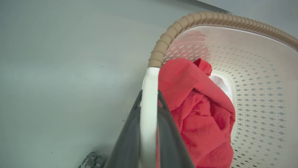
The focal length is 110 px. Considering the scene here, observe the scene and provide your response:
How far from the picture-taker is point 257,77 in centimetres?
22.7

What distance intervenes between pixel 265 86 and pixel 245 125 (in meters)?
0.104

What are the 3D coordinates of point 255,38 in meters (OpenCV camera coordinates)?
(0.144, -0.069, 0.146)

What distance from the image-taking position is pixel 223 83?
0.282m

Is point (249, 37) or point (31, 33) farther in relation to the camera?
point (31, 33)

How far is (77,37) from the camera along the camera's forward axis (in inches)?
12.75

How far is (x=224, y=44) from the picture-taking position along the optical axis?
0.549 feet

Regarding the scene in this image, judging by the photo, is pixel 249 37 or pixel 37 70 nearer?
pixel 249 37

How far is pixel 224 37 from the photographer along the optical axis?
0.491ft

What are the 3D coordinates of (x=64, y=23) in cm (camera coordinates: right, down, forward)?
(-24.7, -19.0, 31.6)

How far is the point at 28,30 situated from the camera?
292 millimetres

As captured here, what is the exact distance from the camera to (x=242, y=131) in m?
0.268

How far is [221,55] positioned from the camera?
7.85 inches

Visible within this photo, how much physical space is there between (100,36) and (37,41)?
6.82 inches

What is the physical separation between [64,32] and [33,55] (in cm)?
10.6

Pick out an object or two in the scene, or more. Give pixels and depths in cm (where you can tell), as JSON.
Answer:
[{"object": "crumpled red garment", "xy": [197, 112]}, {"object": "perforated cream wall", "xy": [256, 82], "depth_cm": 23.2}]

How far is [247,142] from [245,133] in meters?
0.022

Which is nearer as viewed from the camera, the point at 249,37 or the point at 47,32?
the point at 249,37
